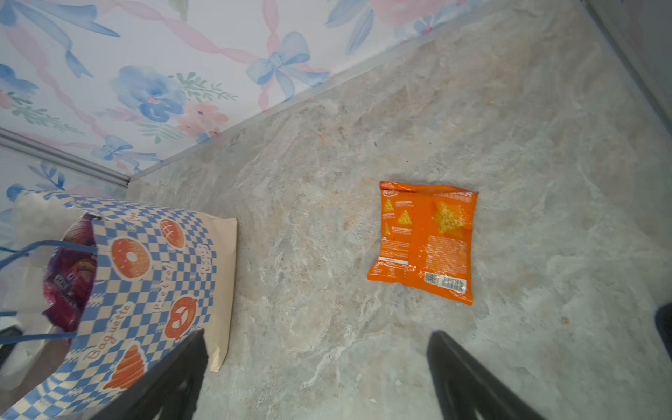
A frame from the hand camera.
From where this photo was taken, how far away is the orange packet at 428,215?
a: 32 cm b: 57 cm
a
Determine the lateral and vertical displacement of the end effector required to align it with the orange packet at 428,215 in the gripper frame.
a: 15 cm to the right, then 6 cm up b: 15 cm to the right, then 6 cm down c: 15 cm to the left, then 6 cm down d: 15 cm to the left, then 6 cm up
b
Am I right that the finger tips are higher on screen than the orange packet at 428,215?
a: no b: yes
a
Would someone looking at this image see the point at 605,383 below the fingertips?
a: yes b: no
a
